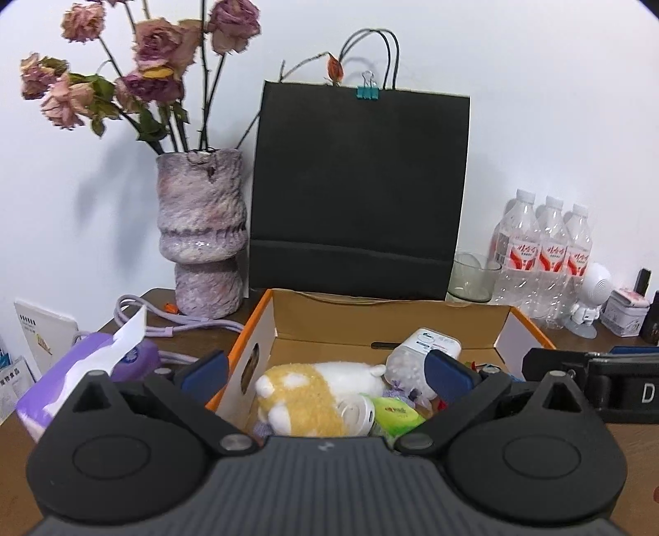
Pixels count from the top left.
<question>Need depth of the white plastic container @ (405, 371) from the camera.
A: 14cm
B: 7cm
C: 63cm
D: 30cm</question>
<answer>D: 30cm</answer>
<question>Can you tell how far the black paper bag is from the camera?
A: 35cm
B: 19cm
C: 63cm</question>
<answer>A: 35cm</answer>
